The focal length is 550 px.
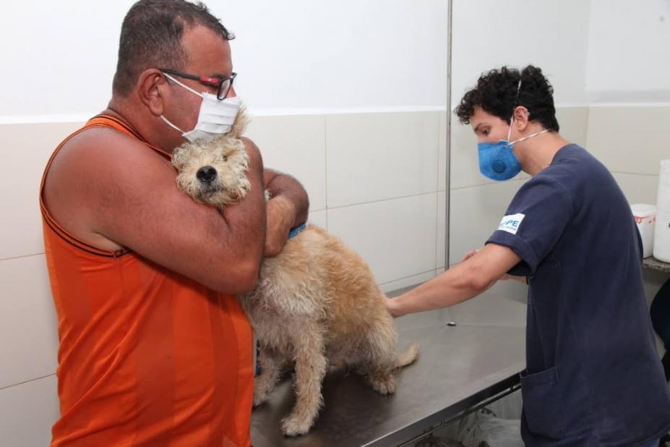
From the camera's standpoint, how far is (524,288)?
10.5 feet

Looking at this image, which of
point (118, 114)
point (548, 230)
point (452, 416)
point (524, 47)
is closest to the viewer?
point (118, 114)

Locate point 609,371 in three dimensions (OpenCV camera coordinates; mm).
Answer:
(712, 383, 1431)

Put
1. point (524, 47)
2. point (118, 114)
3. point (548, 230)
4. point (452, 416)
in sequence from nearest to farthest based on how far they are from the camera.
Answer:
point (118, 114)
point (548, 230)
point (452, 416)
point (524, 47)

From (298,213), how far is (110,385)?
570 millimetres

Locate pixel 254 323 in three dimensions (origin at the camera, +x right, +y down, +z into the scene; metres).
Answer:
(-0.21, 0.26, 1.46)

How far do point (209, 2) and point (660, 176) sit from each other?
2122mm

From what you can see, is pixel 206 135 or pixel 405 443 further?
pixel 405 443

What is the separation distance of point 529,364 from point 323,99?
47.2 inches

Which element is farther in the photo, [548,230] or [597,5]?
[597,5]

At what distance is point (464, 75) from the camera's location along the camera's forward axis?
2.61 m

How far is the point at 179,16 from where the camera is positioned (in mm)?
1031

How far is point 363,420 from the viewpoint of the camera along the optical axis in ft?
5.00

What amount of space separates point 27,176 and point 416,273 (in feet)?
5.53

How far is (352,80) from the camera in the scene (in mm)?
2195

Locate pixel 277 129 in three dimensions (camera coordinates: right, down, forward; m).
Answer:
(-0.21, -0.34, 1.98)

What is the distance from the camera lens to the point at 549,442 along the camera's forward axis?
149 centimetres

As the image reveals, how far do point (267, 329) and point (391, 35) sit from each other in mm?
1414

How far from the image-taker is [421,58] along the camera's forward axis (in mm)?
2434

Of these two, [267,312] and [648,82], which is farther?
[648,82]

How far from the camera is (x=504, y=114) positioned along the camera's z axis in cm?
173

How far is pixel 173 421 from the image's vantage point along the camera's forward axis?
1118 mm
